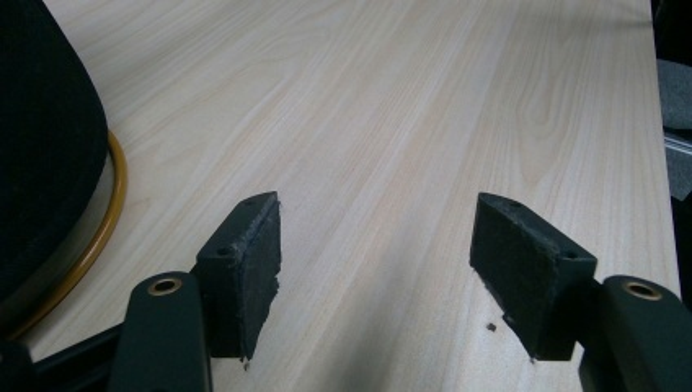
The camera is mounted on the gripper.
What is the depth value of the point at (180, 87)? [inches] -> 8.6 inches
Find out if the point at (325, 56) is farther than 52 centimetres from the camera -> No
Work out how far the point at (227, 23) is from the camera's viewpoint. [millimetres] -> 263 millimetres
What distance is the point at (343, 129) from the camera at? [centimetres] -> 20.2 centimetres
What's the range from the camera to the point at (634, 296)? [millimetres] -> 64 millimetres
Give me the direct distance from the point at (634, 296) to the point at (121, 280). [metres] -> 0.166 metres
